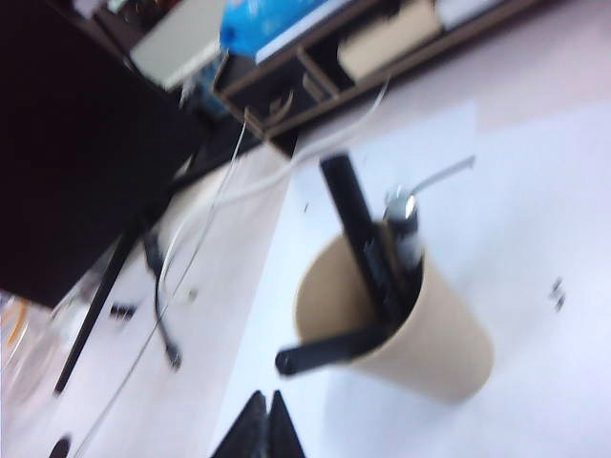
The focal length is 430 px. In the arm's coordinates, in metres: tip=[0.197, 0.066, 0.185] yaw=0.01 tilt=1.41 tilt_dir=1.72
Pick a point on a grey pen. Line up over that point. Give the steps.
Grey pen: at (406, 215)
Spot straight below the gripper: below the image
Gap right in the image: about 0.024 m
Gap up in the image: about 0.072 m
Image right, in the arm's axes = (cos(yaw), sin(yaw)) = (cos(0.01), sin(0.01)) = (1.000, 0.010)
Image up, in the arm's axes = (-sin(yaw), cos(yaw)) = (-0.010, 1.000)
Move = gap right * image right + gap up * image up = 0.024 * (1.000, 0.010) + 0.072 * (-0.010, 1.000) = (0.023, 0.072) m
Target = tip + move = (0.197, 0.066) + (0.023, 0.072) = (0.220, 0.138) m
Distance to move = sqrt(0.023^2 + 0.072^2) = 0.076 m
Lined up before moving (within 0.02 m)? 0.076 >= 0.02, so no
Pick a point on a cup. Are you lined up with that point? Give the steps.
Cup: at (420, 334)
Spot straight below the gripper: below the image
Gap right in the image: about 0.001 m
Gap up in the image: about 0.055 m
Image right, in the arm's axes = (cos(yaw), sin(yaw)) = (cos(0.01), sin(0.01)) = (1.000, 0.010)
Image up, in the arm's axes = (-sin(yaw), cos(yaw)) = (-0.010, 1.000)
Move = gap right * image right + gap up * image up = 0.001 * (1.000, 0.010) + 0.055 * (-0.010, 1.000) = (0.000, 0.055) m
Target = tip + move = (0.197, 0.066) + (0.000, 0.055) = (0.197, 0.121) m
Distance to move = sqrt(0.000^2 + 0.055^2) = 0.055 m
Lined up (within 0.02 m)? 0.055 >= 0.02, so no
